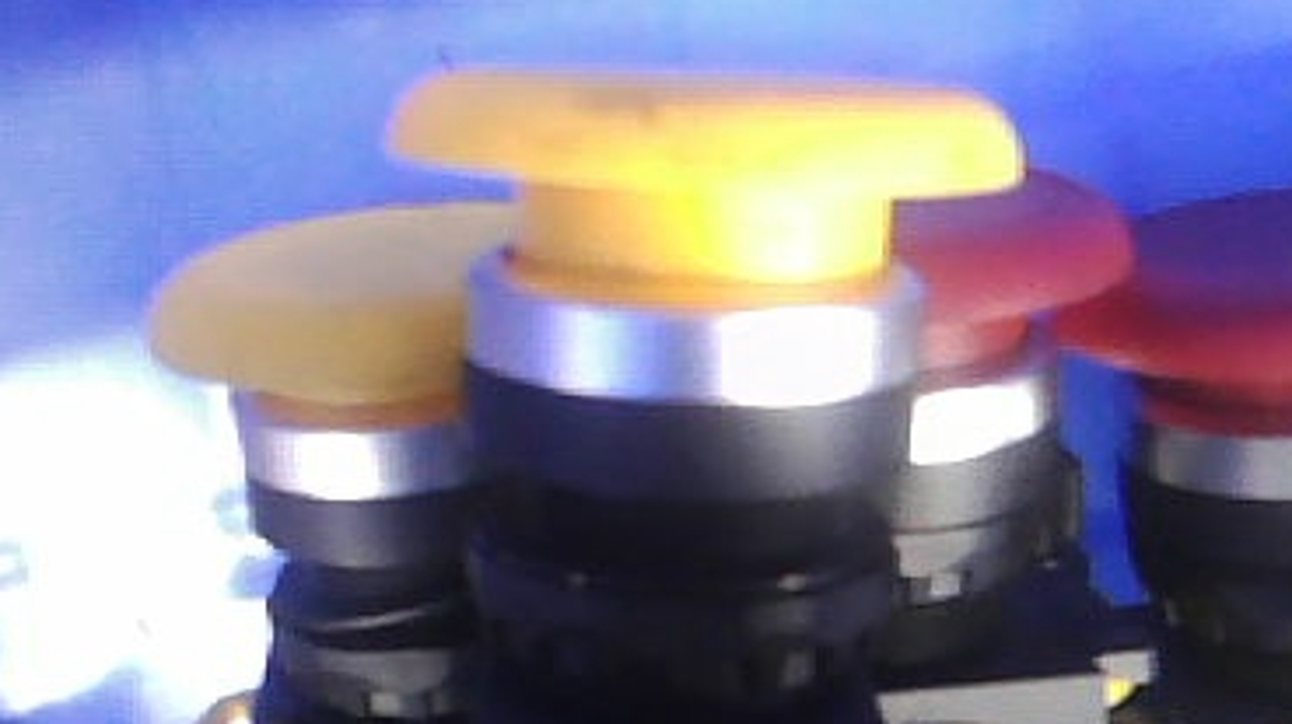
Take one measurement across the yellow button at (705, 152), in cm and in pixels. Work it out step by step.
Actual size ≈ 1.2 cm
Endpoints: (705, 75), (705, 288)
Size in pixels = 288 - 75 = 213 px
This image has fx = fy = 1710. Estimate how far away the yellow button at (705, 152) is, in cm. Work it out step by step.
Distance = focal length · actual size / size in pixels = 1710 · 1.2 / 213 = 9.6 cm
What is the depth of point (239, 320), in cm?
13.3
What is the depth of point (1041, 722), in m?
0.141
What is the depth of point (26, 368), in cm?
15.8
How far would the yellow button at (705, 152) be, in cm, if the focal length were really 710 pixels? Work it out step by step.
Distance = focal length · actual size / size in pixels = 710 · 1.2 / 213 = 4.0 cm
